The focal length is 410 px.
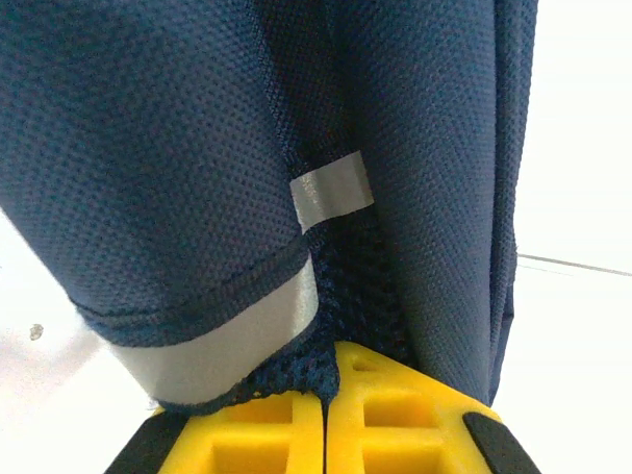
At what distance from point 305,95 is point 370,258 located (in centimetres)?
3.1

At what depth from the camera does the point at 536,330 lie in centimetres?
68.8

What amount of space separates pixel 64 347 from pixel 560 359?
0.724 meters

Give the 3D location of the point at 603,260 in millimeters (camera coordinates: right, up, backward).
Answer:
(482, -40, -671)

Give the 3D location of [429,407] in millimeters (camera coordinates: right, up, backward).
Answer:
(18, -27, -65)

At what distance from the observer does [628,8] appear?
0.360 m

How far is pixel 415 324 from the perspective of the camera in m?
0.078

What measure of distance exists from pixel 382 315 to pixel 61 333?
0.347 ft

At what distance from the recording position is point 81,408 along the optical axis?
0.450 feet

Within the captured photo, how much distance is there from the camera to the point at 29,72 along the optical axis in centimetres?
4.1

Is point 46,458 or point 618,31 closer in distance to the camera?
point 46,458

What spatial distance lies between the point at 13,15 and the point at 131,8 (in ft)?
0.035

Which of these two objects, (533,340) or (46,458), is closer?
(46,458)

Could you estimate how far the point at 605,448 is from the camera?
1.856 ft

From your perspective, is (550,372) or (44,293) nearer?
(44,293)

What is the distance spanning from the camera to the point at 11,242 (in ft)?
0.368

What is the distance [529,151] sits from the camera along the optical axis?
54.7 centimetres
